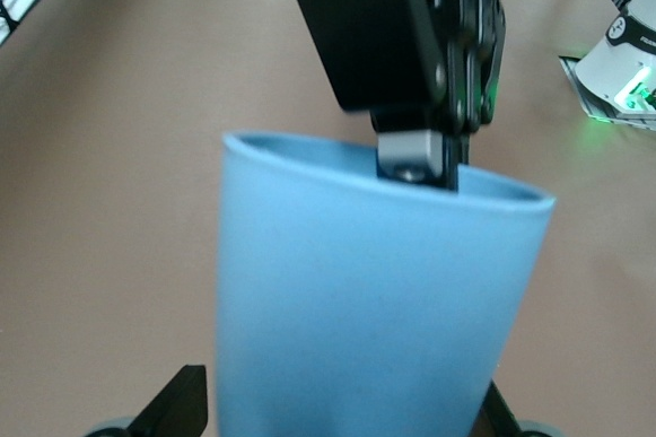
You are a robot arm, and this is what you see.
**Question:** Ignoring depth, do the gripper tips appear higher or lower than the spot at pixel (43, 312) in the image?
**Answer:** Lower

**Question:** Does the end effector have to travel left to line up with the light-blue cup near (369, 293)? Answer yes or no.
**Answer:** No

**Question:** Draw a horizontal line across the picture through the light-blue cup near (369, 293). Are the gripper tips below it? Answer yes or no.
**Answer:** Yes

